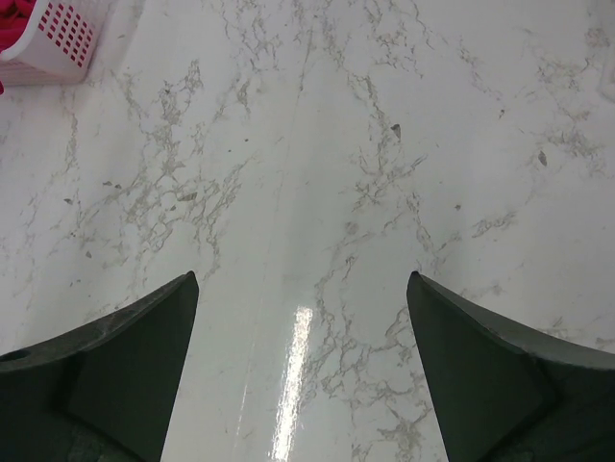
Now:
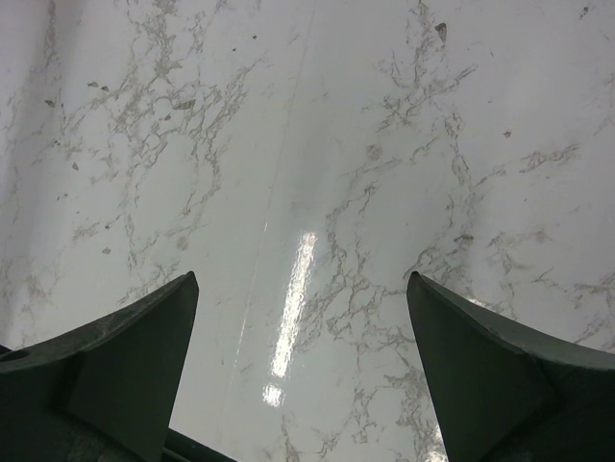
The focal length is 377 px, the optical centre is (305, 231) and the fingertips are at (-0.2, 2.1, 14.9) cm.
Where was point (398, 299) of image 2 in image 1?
[382, 355]
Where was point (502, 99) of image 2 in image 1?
[450, 180]
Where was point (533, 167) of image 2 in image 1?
[482, 233]
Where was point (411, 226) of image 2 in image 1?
[388, 289]
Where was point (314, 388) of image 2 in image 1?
[314, 448]
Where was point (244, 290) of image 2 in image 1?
[244, 357]
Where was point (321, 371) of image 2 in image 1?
[319, 430]
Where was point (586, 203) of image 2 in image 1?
[528, 260]
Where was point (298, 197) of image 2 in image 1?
[289, 270]
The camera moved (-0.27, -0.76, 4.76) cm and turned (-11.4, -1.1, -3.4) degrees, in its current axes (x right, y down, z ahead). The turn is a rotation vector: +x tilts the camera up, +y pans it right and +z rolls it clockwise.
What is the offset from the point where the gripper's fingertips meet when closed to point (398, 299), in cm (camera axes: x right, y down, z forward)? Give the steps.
Same point in image 1: (382, 355)
Lens distortion: small
Without the rotation = (382, 355) rotated by (11.4, 1.1, 3.4) degrees = (381, 281)
Shift in y = 281 - 299 = -18 px
Pixels from centre = 281 - 231 = 50 px
Depth = (focal length * move down - pixels from centre * move ahead) / shift = (377 * (-0.76) - 50 * 4.76) / (-18) = (-286.52 - 238) / (-18) = -524.52 / (-18) = 29.1 cm
Right of the camera = (x - centre x) * depth / focal length = (398 - 305) * 29.1 / 377 = 7.2 cm
Down from the camera = (y - centre y) * depth / focal length = (299 - 231) * 29.1 / 377 = 5.2 cm
Offset = (right, down, depth) - fingertips = (7.2, 5.2, 29.1) - (-0.2, 2.1, 14.9) = (7.4, 3.1, 14.2) cm
Would closing now pinch that exact spot? no
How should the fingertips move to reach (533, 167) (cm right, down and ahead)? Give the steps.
Same point in image 1: (482, 233)
Lens distortion: small
Without the rotation = (482, 233) rotated by (11.4, 1.1, 3.4) degrees = (496, 168)
Shift in x = 496 - 533 = -37 px
Pixels from centre = 496 - 305 = 191 px
Depth = (focal length * move right - pixels from centre * move ahead) / shift = (377 * (-0.27) - 191 * 4.76) / (-37) = (-101.79 - 909.16) / (-37) = -1010.95 / (-37) = 27.3 cm
Right of the camera ~ 16.7 cm
Down from the camera ~ -4.7 cm
Offset = (right, down, depth) - fingertips = (16.7, -4.7, 27.3) - (-0.2, 2.1, 14.9) = (16.9, -6.8, 12.4) cm
Would closing now pinch that exact spot? no
